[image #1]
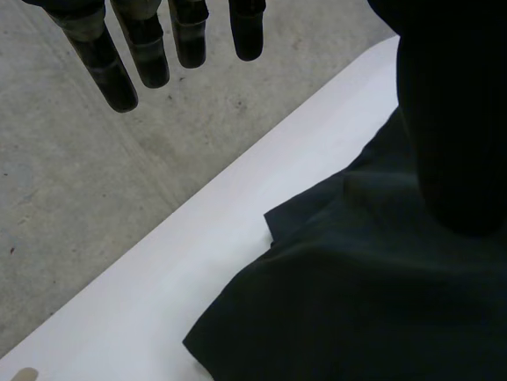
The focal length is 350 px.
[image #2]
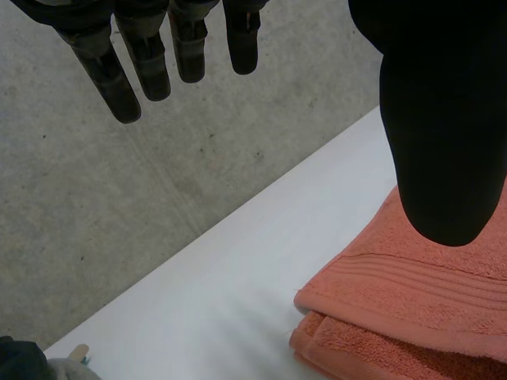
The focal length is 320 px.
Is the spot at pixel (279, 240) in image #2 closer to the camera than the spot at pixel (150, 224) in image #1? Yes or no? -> yes
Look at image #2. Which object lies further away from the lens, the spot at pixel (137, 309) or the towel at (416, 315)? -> the spot at pixel (137, 309)
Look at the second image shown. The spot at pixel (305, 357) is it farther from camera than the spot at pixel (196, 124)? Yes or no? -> no
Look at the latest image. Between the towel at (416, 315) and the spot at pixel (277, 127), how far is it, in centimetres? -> 60.0 centimetres
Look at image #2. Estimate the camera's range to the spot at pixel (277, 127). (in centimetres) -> 77.2 centimetres
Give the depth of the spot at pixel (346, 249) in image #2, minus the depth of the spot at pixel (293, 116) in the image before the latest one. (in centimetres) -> -33.8 centimetres
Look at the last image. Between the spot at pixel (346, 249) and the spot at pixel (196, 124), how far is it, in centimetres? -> 45.7 centimetres
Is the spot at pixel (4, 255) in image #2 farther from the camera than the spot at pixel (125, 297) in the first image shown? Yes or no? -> yes
